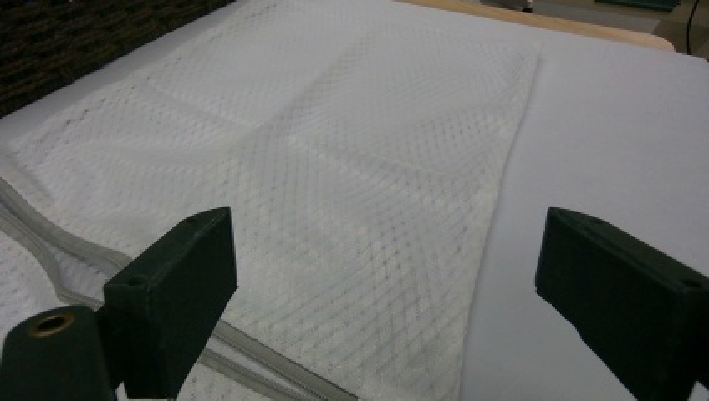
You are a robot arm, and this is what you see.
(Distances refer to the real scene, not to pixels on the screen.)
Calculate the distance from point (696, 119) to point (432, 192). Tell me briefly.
approx 208 mm
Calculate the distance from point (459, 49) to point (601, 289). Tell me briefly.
approx 281 mm
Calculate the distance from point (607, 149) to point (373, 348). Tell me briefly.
approx 197 mm
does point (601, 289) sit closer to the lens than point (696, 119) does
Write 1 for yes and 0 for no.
1
